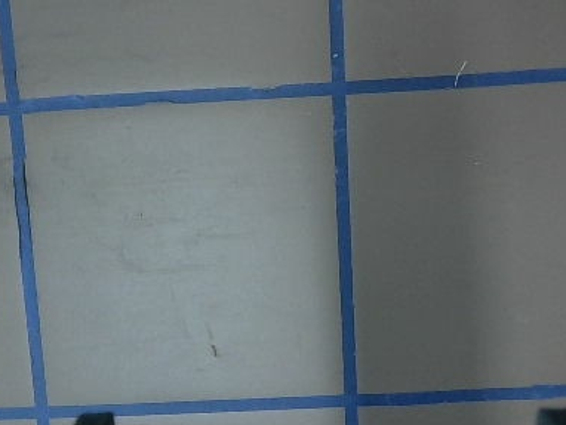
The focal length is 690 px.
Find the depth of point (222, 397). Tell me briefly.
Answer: The range from the camera to point (222, 397) is 53.8cm.
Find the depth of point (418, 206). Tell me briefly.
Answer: The range from the camera to point (418, 206) is 51.1cm.
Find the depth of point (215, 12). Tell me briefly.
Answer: The range from the camera to point (215, 12) is 48.9cm.
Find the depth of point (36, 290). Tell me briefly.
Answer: The range from the camera to point (36, 290) is 52.5cm.
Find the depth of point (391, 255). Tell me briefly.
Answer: The range from the camera to point (391, 255) is 51.8cm.
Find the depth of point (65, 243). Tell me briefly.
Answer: The range from the camera to point (65, 243) is 51.9cm.
